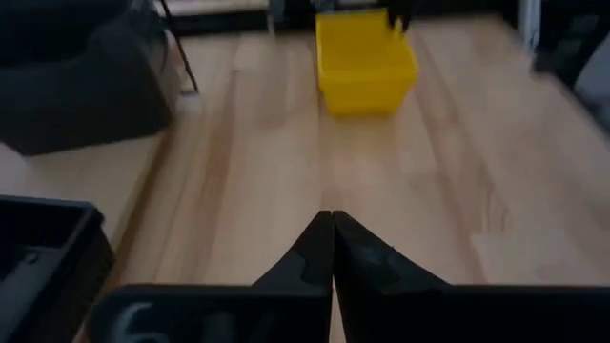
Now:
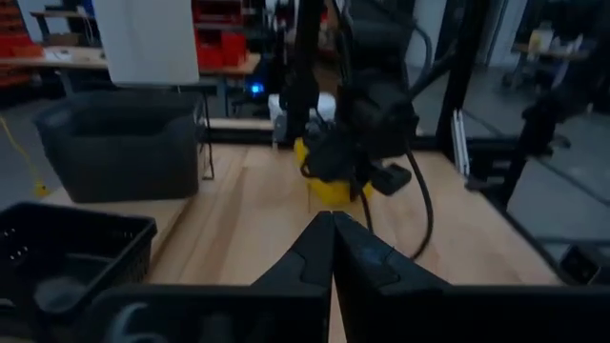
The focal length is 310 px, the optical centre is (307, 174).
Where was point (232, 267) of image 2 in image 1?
[228, 226]
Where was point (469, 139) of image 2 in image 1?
out of view
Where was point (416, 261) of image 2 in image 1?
[465, 192]
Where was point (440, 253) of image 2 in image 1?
[495, 179]
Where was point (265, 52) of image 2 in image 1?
out of view
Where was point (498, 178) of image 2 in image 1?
[572, 43]
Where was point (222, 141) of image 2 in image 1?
[204, 31]
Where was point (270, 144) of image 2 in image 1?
[266, 28]
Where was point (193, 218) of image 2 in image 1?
[176, 156]
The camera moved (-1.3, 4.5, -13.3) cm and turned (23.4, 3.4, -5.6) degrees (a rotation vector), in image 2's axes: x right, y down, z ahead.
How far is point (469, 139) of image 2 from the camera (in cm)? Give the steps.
Same point in image 1: out of view, so can't triangulate
Depth by eye ≈ 75.6 cm
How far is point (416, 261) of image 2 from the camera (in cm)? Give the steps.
Same point in image 1: (465, 192)
Lens distortion: small
Corrected for the turn = (465, 192) rotated by (-23.4, -3.4, 5.6) degrees = (451, 344)
Disparity in y = 344 - 261 = 83 px
Pixels from centre = 344 - 174 = 170 px
Depth = (focal length · move down - pixels from centre · move ahead) / disparity = (310 · 4.5 - 170 · (-13.3)) / 83 = (1395 - (-2261)) / 83 = 3656 / 83 = 44.0 cm
